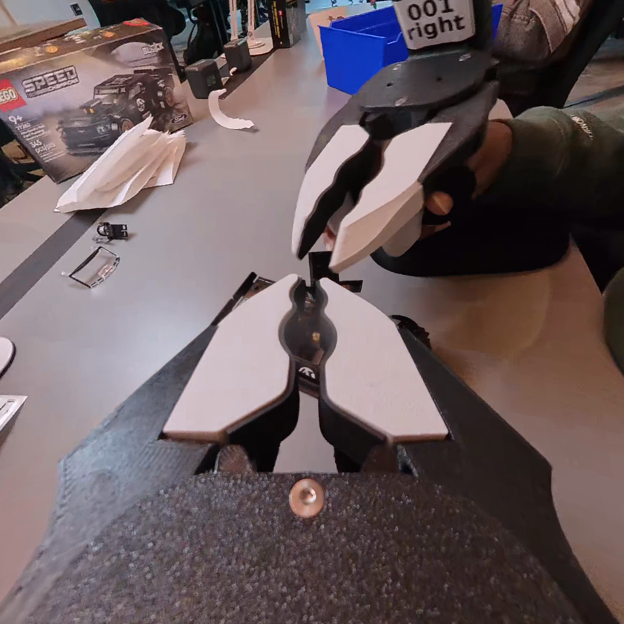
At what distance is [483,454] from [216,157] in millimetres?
528

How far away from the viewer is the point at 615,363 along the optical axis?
0.206m

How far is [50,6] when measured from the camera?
372.1 cm

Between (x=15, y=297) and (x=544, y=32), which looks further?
(x=544, y=32)

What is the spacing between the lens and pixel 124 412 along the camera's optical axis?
0.068m

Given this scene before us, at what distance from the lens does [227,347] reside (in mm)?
87

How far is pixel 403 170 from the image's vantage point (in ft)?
0.453

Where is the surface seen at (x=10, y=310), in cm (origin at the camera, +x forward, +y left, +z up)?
(30.3, 32.0, 0.4)

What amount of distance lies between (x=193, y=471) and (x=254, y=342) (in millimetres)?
38

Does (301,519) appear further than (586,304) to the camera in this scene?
No

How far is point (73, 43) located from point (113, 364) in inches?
18.60

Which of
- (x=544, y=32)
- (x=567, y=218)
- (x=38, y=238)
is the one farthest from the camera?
(x=544, y=32)

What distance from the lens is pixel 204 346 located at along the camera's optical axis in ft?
0.284

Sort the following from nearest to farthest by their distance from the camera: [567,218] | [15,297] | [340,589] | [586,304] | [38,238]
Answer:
[340,589]
[586,304]
[567,218]
[15,297]
[38,238]

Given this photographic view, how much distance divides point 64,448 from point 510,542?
279mm

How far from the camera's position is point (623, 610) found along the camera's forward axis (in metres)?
0.142

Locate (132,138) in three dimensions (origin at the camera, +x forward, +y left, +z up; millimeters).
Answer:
(380, 246, 239)

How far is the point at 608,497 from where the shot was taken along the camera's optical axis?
16.6cm

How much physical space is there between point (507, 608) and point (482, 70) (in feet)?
0.674

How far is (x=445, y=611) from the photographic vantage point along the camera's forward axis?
4.0 cm

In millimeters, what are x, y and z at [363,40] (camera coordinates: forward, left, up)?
(477, -89, 473)

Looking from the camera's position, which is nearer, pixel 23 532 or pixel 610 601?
pixel 610 601

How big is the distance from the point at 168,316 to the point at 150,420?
23.5 cm
